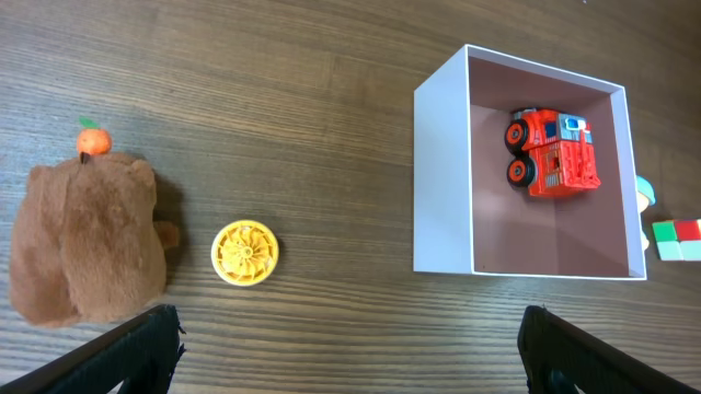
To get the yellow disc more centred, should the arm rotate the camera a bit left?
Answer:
Yes
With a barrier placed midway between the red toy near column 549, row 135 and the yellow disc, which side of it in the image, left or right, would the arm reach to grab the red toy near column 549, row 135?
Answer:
Right
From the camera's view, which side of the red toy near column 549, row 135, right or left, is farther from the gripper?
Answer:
Right
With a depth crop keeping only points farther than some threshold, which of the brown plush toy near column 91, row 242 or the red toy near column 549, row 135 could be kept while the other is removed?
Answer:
The red toy
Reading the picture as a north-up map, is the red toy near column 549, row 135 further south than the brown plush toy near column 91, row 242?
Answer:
No
